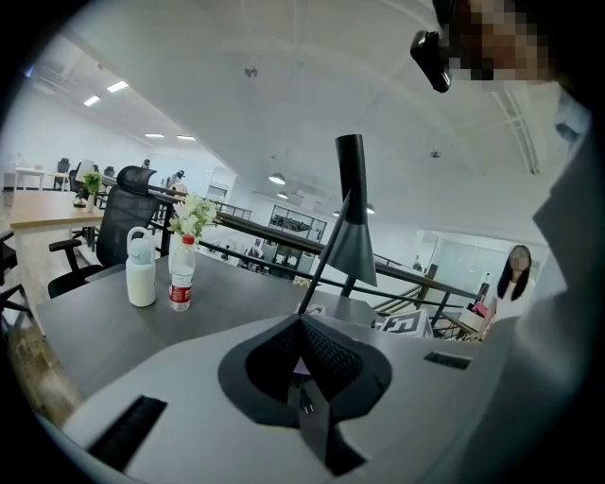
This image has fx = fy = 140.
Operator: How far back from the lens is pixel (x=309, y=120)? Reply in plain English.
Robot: The distance between the lens and pixel (x=309, y=120) is 2.588 m.
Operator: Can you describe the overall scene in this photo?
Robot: This is a fisheye view of a bright, open office with desks, office chairs and a dark railing. A grey table in the foreground holds bottles and white flowers, near a black cone-shaped lamp. A person with long dark hair is on the right, and part of another person shows at the top.
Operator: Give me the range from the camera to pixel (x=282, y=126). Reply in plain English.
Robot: The camera sees pixel (x=282, y=126) at a depth of 2.907 m.
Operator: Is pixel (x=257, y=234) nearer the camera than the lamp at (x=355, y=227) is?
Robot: No.
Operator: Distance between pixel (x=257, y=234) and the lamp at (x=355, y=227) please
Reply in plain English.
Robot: The estimated distance from the lamp at (x=355, y=227) to pixel (x=257, y=234) is 0.731 m.
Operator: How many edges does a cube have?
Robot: Twelve edges.
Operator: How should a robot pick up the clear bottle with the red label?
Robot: Grip its sides gently and keep it upright.
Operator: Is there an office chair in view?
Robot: Yes, there is.
